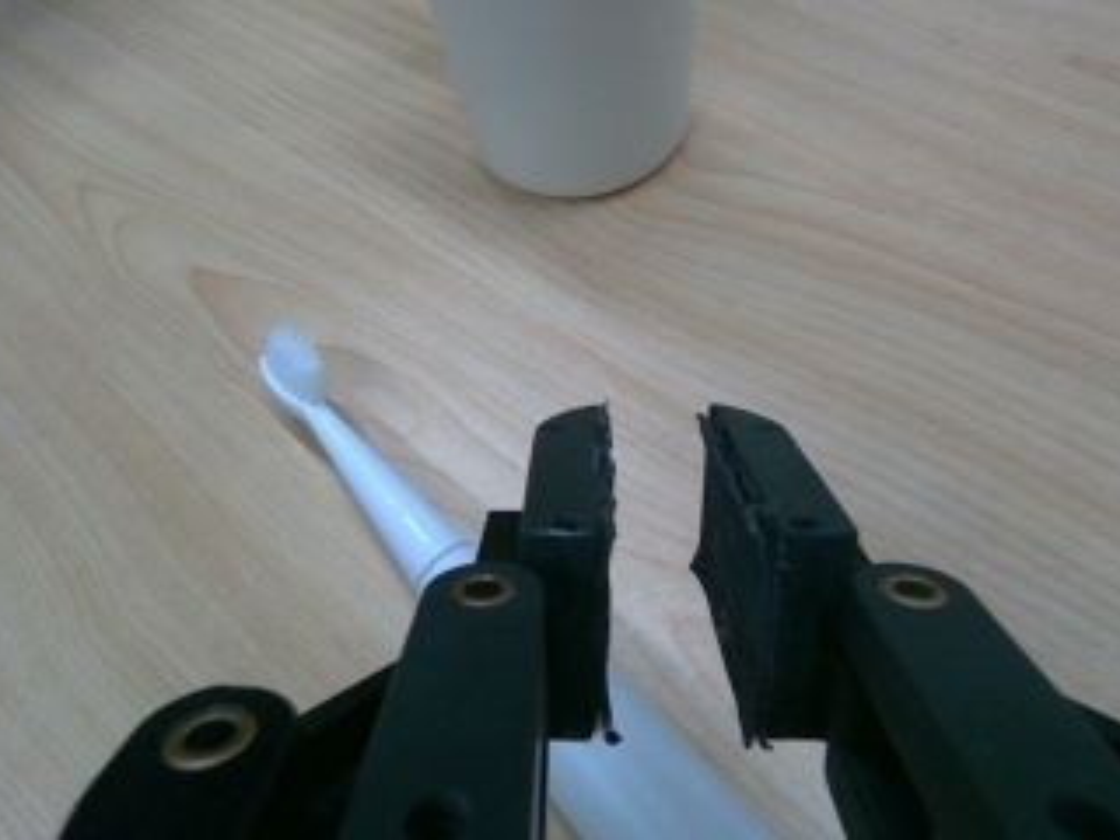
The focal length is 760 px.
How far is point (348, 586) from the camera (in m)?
0.175
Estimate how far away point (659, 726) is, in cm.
15.0
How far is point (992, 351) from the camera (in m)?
0.189
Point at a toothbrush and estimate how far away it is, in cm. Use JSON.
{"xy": [638, 789], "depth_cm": 14.0}
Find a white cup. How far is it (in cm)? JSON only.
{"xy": [568, 68], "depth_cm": 19.1}
